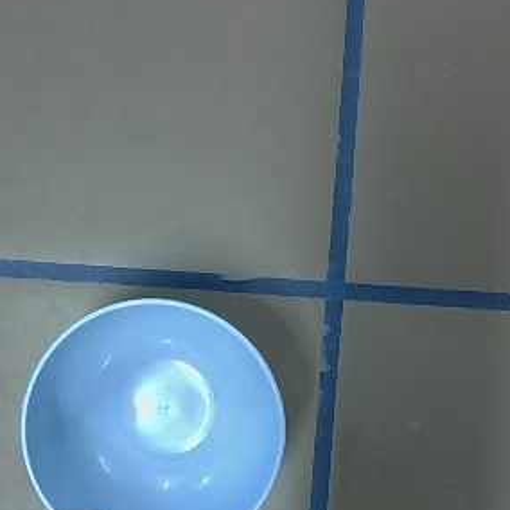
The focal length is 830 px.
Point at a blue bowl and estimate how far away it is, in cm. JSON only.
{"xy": [151, 412], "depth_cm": 47.6}
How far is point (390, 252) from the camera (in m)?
0.472
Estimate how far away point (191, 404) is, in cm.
47.4
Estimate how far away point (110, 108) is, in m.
0.472
